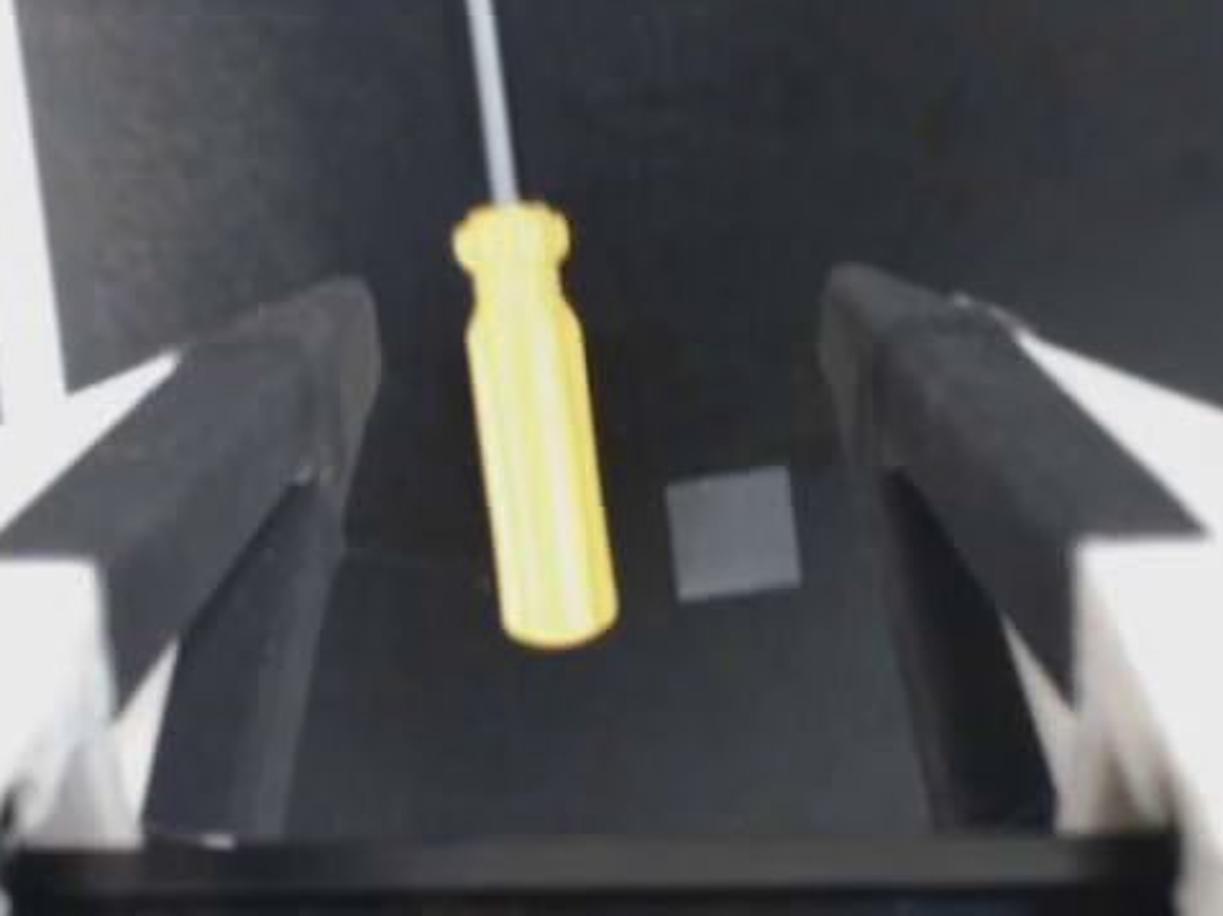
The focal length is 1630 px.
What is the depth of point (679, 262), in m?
0.270
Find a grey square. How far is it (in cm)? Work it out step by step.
Location: (735, 536)
Opposite edges: (672, 541), (796, 525)
Span in pixels = sqrt((796 - 672)^2 + (541 - 525)^2) = 125 px
True span: about 2.1 cm
Distance from the camera = focal length * true span / span in pixels = 1630 * 2.1 / 125 = 27.4 cm
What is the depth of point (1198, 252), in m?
0.275
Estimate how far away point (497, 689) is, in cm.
26.9
